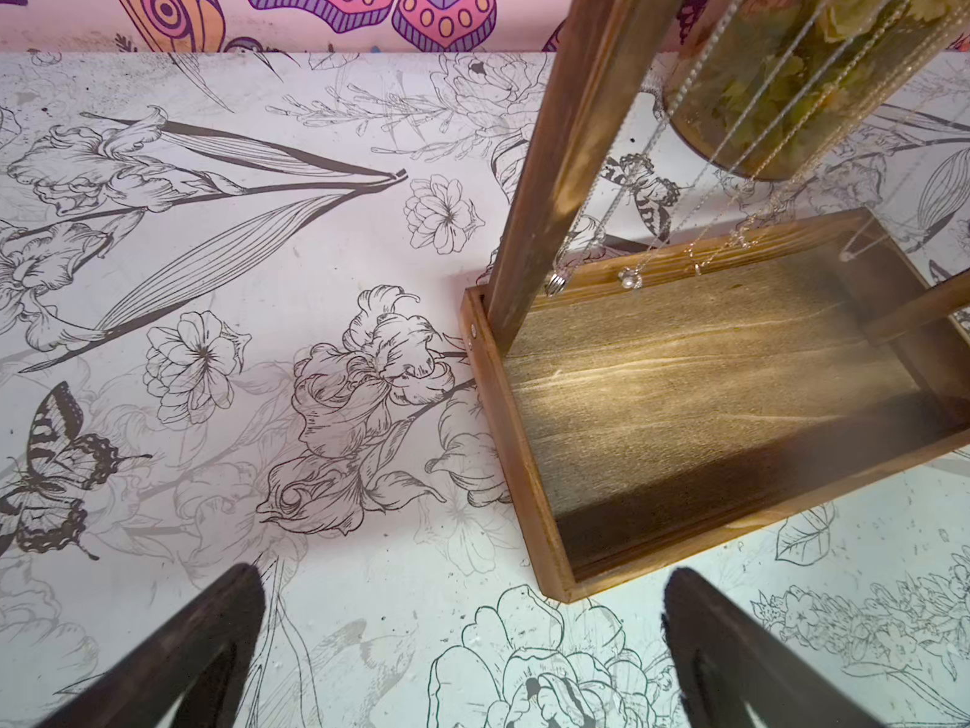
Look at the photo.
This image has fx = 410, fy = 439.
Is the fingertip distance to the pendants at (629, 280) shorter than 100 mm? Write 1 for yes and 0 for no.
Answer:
0
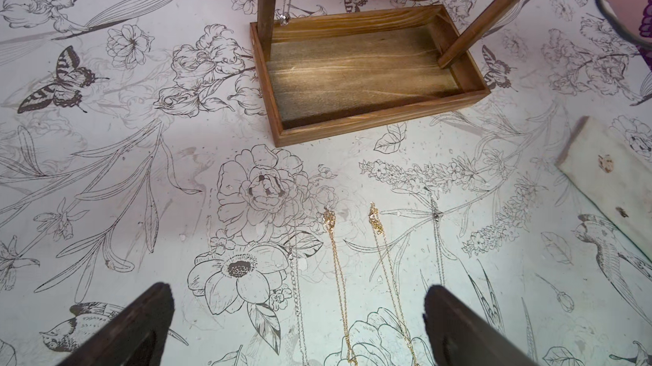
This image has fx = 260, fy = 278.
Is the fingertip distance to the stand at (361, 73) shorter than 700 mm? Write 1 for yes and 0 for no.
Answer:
1
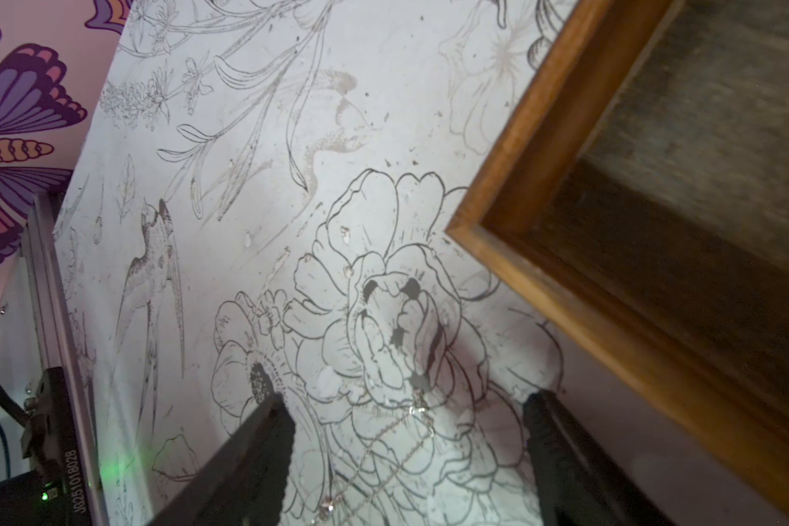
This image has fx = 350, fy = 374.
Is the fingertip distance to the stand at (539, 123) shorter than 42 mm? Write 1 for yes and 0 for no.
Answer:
0
